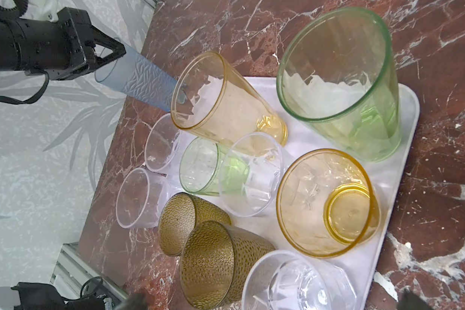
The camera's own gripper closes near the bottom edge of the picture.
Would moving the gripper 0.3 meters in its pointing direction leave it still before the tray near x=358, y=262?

no

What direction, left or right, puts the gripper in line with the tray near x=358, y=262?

right

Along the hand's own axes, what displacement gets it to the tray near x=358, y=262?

right 0.089 meters, down 0.116 meters, forward 0.127 meters

